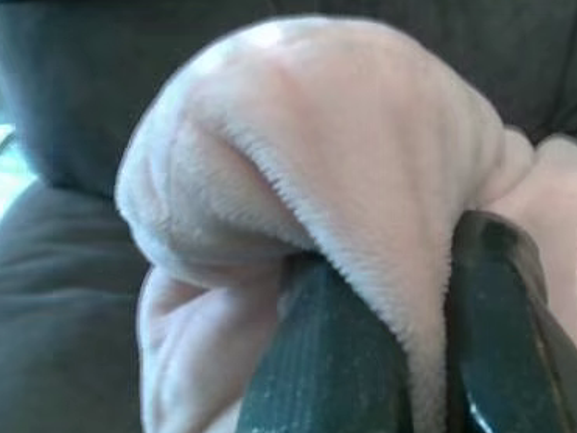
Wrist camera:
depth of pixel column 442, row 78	8.9 centimeters
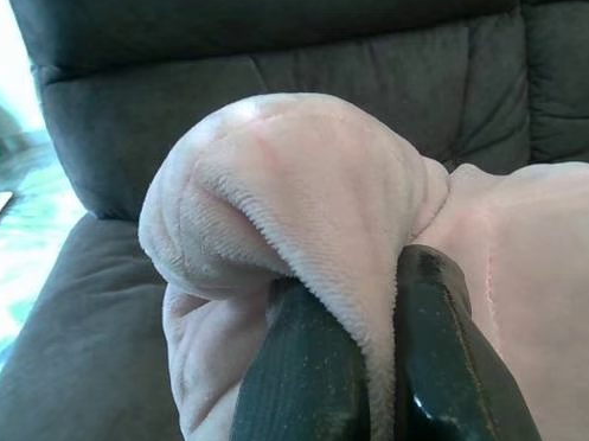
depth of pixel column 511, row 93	70.7 centimeters
